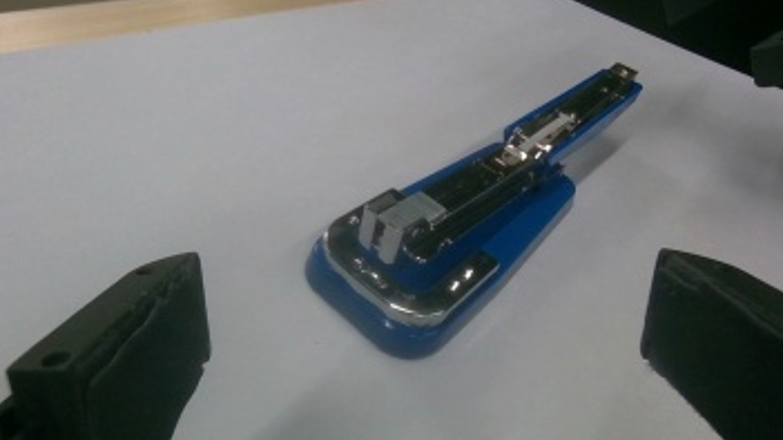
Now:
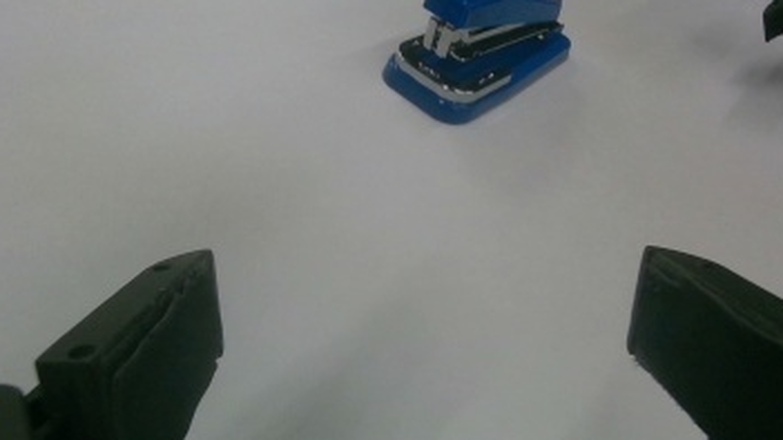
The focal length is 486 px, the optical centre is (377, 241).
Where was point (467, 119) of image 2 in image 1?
[434, 347]
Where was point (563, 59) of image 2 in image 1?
[567, 210]
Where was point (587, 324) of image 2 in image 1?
out of view
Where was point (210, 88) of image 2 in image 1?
[5, 329]
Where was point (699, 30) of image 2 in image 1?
[722, 143]
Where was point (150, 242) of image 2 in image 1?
out of view
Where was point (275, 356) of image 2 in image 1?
out of view
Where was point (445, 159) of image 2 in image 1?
out of view
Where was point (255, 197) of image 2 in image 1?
out of view
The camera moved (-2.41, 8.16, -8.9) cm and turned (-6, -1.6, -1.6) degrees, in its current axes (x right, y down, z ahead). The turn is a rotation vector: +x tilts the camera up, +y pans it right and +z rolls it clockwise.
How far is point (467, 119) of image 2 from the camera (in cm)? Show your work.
Match in image 1: (434, 347)
Lens distortion: small
With the camera's turn undone = (434, 347) rotated by (6, 1.6, 1.6) degrees = (444, 297)
Shift in y = 297 − 119 = 178 px
Pixels from centre = 297 − 241 = 56 px
Depth = (focal length × move down − pixels from centre × move ahead) / shift = (486 × 8.16 − 56 × (-8.9)) / 178 = (3965.76 − (-498.4)) / 178 = 4464.16 / 178 = 25.1 cm
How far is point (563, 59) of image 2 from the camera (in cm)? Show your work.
Match in image 1: (567, 210)
Lens distortion: small
With the camera's turn undone = (567, 210) rotated by (6, 1.6, 1.6) degrees = (587, 163)
Shift in y = 163 − 59 = 104 px
Pixels from centre = 163 − 241 = -78 px
Depth = (focal length × move down − pixels from centre × move ahead) / shift = (486 × 8.16 − (-78) × (-8.9)) / 104 = (3965.76 − 694.2) / 104 = 3271.56 / 104 = 31.5 cm
